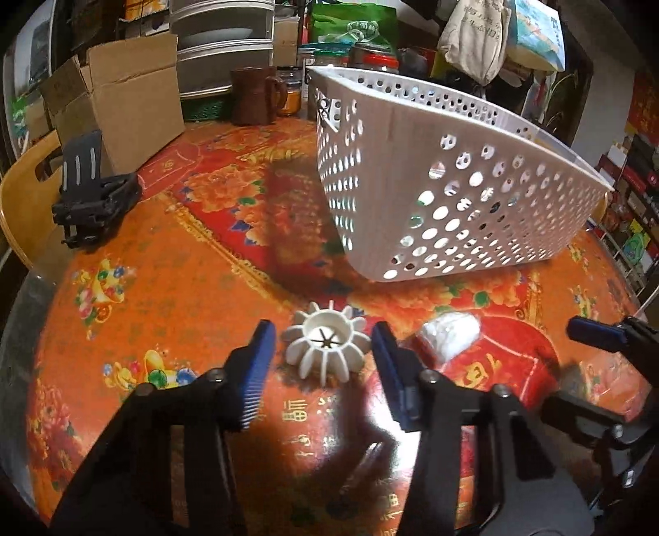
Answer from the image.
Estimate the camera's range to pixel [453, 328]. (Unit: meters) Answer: 0.126 meters.
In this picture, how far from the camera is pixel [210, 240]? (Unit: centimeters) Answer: 19.6 centimeters.
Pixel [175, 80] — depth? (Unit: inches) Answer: 11.6 inches.
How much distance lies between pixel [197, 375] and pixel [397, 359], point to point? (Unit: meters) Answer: 0.109 meters.
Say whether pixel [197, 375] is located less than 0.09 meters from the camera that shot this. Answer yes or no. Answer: No.
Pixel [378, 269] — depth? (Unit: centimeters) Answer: 15.4 centimeters.
